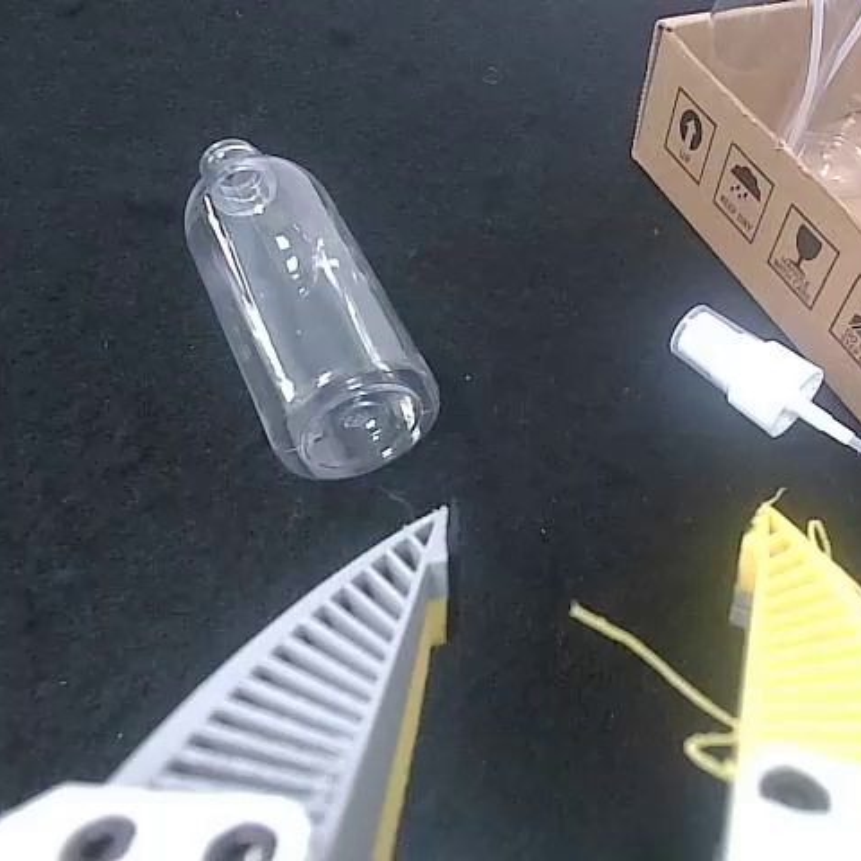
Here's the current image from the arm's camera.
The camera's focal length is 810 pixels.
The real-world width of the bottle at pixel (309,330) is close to 4.3 cm.
